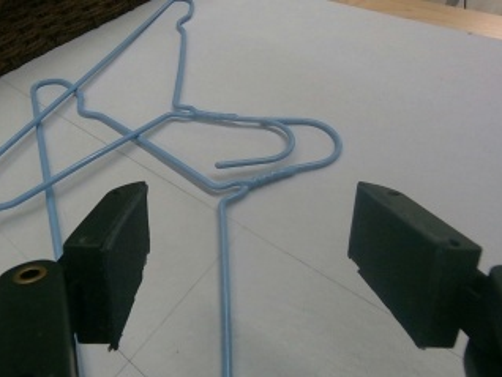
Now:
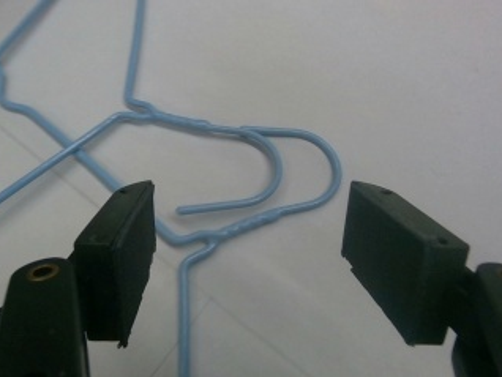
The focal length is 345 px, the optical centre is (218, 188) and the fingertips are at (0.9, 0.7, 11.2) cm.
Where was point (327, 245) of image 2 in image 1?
[335, 191]
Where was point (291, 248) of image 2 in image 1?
[306, 192]
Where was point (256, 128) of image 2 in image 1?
[275, 118]
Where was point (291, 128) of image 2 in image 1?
[301, 118]
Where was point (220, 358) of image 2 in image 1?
[254, 267]
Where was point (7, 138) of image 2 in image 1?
[84, 133]
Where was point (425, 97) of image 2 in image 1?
[405, 96]
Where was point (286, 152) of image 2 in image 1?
[298, 132]
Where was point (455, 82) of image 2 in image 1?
[427, 87]
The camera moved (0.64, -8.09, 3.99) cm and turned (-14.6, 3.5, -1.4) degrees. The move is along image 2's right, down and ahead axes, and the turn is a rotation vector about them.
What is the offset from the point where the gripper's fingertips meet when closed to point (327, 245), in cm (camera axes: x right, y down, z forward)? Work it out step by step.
Same point in image 1: (335, 191)
Lens distortion: small
Corrected for the turn = (335, 191) rotated by (14.6, -3.5, 1.4) degrees = (316, 105)
Disparity in y = 105 - 245 = -140 px
Pixels from centre = 105 - 188 = -83 px
Depth = (focal length · move down - pixels from centre · move ahead) / disparity = (345 · (-8.09) - (-83) · 3.99) / (-140) = (-2791.05 - (-331.17)) / (-140) = -2459.88 / (-140) = 17.6 cm
Right of the camera = (x - centre x) · depth / focal length = (327 - 218) · 17.6 / 345 = 5.6 cm
Down from the camera = (y - centre y) · depth / focal length = (245 - 188) · 17.6 / 345 = 2.9 cm
From the fingertips = (right, down, depth) - fingertips = (5.6, 2.9, 17.6) - (0.9, 0.7, 11.2) = (4.7, 2.2, 6.4) cm
Between the fingers? no
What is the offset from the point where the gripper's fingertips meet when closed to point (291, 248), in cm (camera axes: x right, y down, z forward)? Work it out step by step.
Same point in image 1: (306, 192)
Lens distortion: small
Corrected for the turn = (306, 192) rotated by (14.6, -3.5, 1.4) degrees = (287, 105)
Disparity in y = 105 - 248 = -143 px
Pixels from centre = 105 - 188 = -83 px
Depth = (focal length · move down - pixels from centre · move ahead) / disparity = (345 · (-8.09) - (-83) · 3.99) / (-143) = (-2791.05 - (-331.17)) / (-143) = -2459.88 / (-143) = 17.2 cm
Right of the camera = (x - centre x) · depth / focal length = (291 - 218) · 17.2 / 345 = 3.6 cm
Down from the camera = (y - centre y) · depth / focal length = (248 - 188) · 17.2 / 345 = 3.0 cm
From the fingertips = (right, down, depth) - fingertips = (3.6, 3.0, 17.2) - (0.9, 0.7, 11.2) = (2.7, 2.3, 6.0) cm
Between the fingers? no
